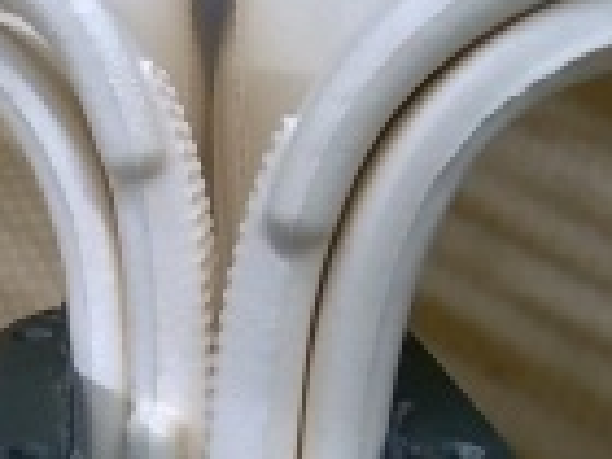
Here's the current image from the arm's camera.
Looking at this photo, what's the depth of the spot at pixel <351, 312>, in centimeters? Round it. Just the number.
8
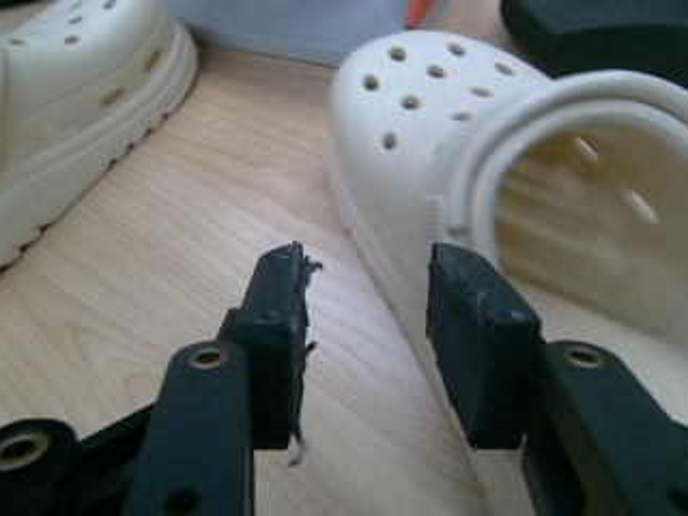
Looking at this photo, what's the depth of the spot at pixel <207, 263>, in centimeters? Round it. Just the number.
24
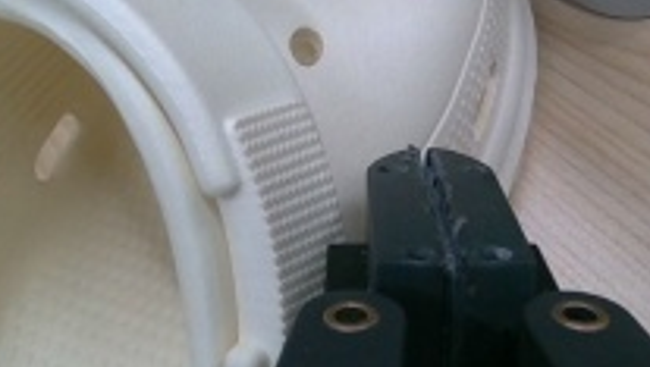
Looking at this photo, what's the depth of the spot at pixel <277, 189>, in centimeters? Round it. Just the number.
9
